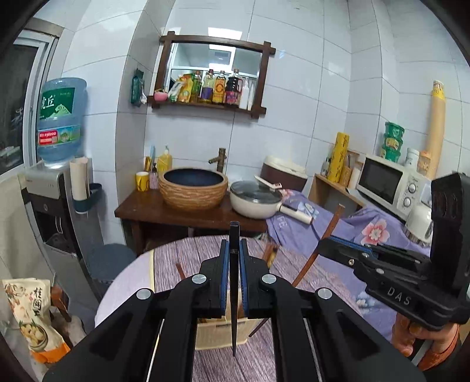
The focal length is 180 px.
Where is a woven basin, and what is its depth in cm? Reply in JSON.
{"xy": [192, 188], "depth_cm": 81.2}
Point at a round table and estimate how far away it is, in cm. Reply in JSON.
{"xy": [191, 253], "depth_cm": 60.9}
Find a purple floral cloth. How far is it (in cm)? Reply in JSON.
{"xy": [373, 229], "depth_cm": 68.4}
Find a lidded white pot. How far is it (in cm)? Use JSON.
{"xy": [254, 200], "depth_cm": 85.7}
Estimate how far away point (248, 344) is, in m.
0.33
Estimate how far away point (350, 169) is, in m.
1.06
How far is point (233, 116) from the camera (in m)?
1.10
